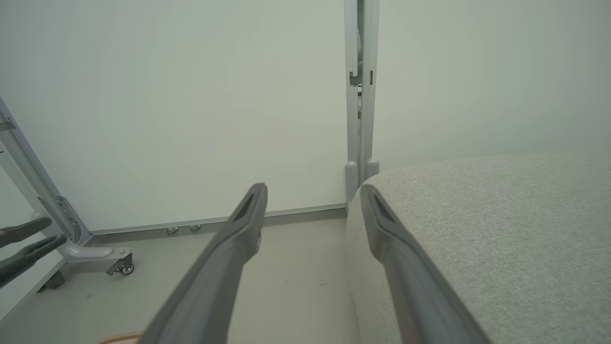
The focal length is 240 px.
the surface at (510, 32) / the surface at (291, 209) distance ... 782 mm
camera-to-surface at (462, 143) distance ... 706 mm
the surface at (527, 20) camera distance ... 556 mm
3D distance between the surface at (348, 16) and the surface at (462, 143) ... 495 mm
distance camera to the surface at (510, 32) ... 568 mm
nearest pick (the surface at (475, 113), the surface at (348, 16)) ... The surface at (348, 16)
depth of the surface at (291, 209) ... 797 mm
